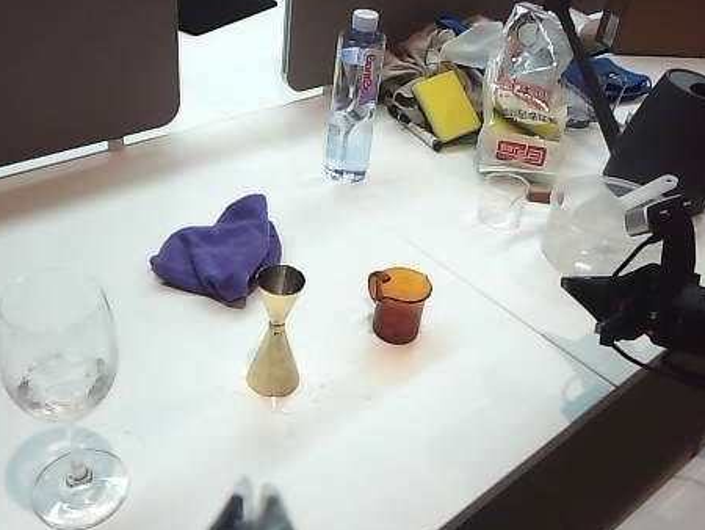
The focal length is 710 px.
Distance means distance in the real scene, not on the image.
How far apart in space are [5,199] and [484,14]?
3.051 ft

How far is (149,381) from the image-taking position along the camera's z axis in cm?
68.2

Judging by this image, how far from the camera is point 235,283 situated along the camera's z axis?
76.1cm

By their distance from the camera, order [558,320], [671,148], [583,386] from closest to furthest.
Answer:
[583,386] < [558,320] < [671,148]

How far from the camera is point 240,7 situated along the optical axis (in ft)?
5.095

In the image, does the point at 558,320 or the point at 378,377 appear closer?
the point at 378,377

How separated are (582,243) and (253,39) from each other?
33.24 inches

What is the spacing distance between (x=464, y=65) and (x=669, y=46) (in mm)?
634

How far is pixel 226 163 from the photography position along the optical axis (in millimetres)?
1021

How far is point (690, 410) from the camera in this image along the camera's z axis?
1711 mm

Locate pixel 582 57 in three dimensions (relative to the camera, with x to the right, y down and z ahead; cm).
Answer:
(35.0, -31.8, 109.5)

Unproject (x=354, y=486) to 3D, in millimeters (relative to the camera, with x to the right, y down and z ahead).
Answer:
(2, 189, 616)

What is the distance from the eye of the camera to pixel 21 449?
0.606 m

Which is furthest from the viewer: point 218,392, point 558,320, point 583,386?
point 558,320

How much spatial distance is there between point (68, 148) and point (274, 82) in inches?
16.99

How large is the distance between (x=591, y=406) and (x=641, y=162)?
17.62 inches

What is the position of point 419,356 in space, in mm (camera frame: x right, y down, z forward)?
(69, 95, 749)

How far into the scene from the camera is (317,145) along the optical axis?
1093 mm

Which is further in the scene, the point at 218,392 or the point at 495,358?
the point at 495,358

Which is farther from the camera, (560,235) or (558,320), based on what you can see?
(560,235)

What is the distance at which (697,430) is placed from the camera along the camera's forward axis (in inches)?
65.50

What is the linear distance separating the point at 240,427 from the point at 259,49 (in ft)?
3.043

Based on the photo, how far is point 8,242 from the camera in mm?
827
